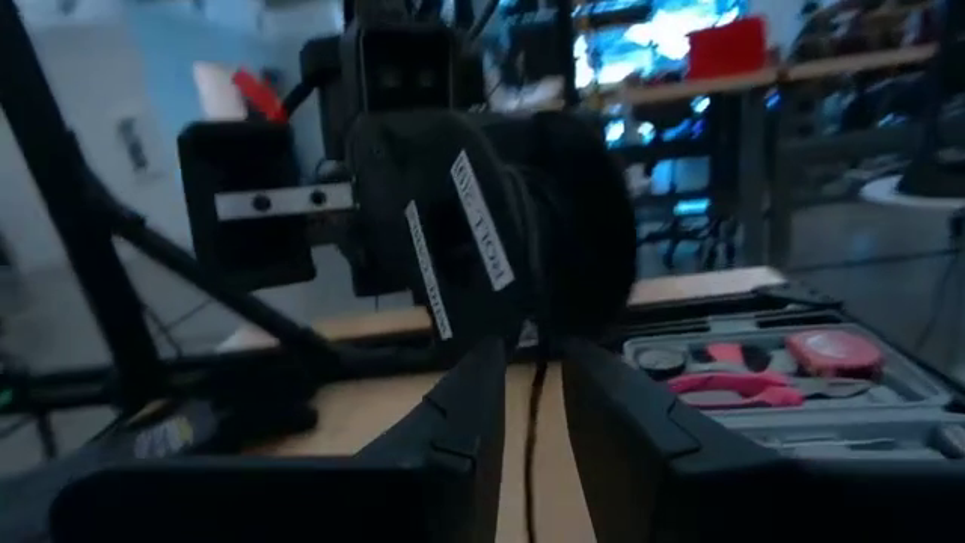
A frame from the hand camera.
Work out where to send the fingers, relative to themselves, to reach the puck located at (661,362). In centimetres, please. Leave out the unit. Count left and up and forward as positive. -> [-14.1, -16.7, 27.6]
